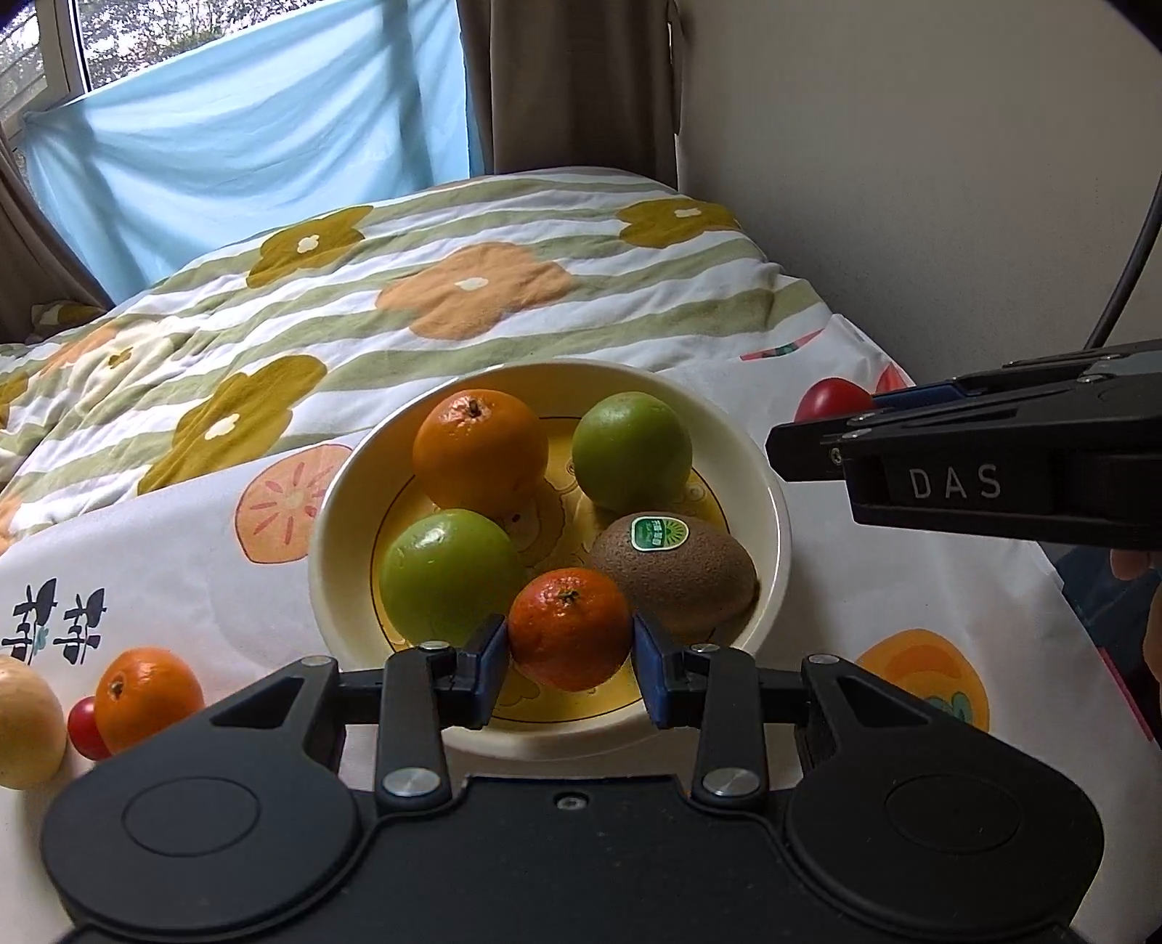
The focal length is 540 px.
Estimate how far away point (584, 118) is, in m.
1.131
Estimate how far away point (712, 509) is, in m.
0.245
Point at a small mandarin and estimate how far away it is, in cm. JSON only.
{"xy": [567, 618], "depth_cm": 13.6}
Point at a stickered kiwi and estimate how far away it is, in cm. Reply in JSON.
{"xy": [676, 574], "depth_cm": 18.5}
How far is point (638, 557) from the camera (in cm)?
19.0
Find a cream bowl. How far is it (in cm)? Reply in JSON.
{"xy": [770, 494], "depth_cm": 21.7}
